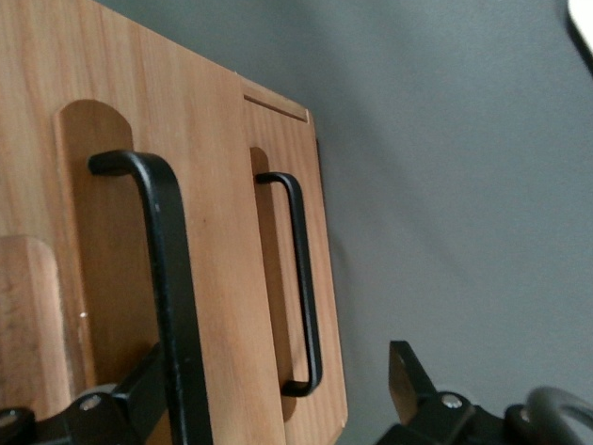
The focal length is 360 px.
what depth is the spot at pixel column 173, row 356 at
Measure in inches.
4.6 inches.
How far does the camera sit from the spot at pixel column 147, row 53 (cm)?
17.7 centimetres, roughly.
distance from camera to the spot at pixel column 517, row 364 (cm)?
It's roughly 32.0 centimetres from the lens.
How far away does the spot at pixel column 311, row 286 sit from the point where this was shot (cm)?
Around 27.1 centimetres.
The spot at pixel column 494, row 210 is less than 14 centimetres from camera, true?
No.
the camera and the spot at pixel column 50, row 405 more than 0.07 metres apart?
Yes.
